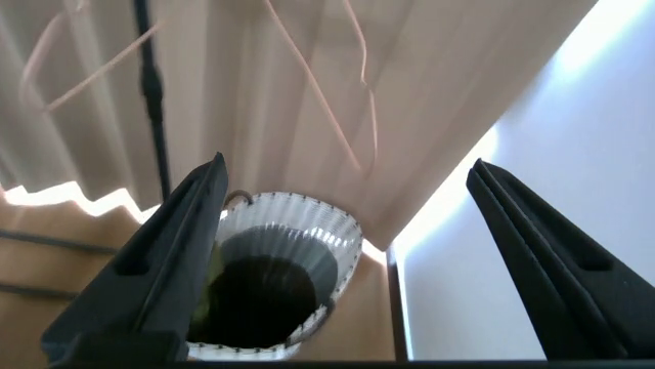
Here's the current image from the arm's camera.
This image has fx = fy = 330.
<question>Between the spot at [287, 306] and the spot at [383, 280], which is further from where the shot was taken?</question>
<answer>spot at [383, 280]</answer>
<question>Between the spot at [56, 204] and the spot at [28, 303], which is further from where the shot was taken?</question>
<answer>spot at [56, 204]</answer>
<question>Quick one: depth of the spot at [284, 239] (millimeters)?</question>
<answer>1016</answer>
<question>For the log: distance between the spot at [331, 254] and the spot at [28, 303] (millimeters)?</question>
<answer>842</answer>
